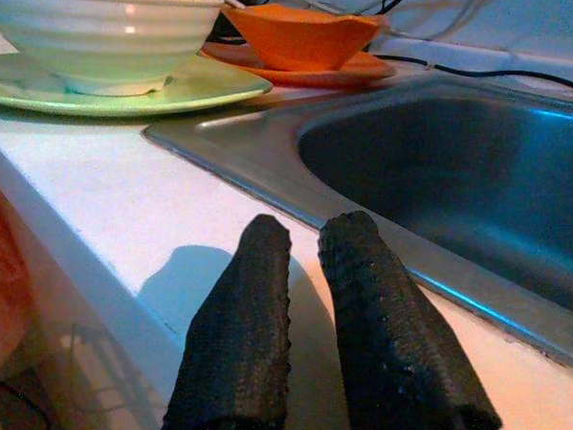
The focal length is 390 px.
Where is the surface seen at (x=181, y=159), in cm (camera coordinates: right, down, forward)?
(-5.3, -2.8, 19.2)

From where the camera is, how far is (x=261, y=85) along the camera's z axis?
0.930 feet

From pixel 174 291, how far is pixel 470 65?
50.3cm

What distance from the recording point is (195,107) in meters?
0.23

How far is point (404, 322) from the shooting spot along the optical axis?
64 millimetres

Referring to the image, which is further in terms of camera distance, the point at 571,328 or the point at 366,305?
the point at 571,328

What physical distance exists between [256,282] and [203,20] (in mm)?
217

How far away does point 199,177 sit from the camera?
17.8cm

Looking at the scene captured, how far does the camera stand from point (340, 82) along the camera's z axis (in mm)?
353

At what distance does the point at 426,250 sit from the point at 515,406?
0.188ft

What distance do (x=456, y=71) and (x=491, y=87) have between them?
4.02 inches

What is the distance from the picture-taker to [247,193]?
168 millimetres

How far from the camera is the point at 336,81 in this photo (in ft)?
1.15

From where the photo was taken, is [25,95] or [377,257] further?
[25,95]

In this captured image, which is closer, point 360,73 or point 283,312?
point 283,312

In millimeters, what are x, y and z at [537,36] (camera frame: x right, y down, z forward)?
(289, -206, 436)

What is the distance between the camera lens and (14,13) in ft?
0.62

